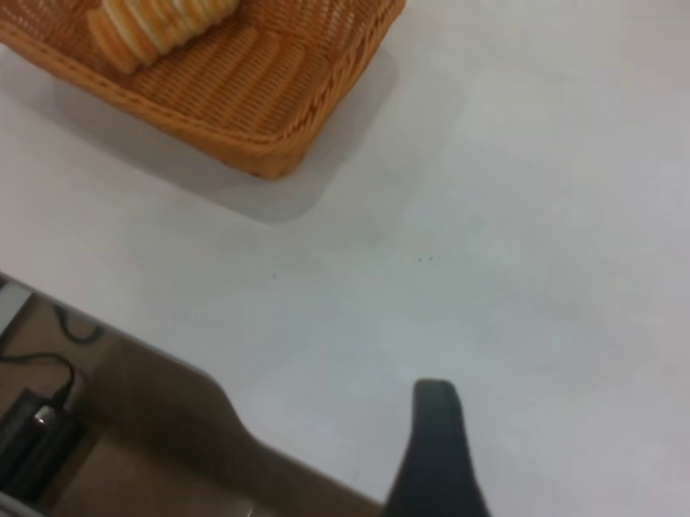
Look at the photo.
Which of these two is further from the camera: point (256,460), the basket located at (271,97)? point (256,460)
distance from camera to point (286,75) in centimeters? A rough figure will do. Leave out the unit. 55
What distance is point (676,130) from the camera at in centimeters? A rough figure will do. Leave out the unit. 56
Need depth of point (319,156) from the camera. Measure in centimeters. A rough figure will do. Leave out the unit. 54
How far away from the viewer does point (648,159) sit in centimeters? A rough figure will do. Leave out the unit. 55
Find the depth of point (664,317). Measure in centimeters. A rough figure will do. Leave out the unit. 49
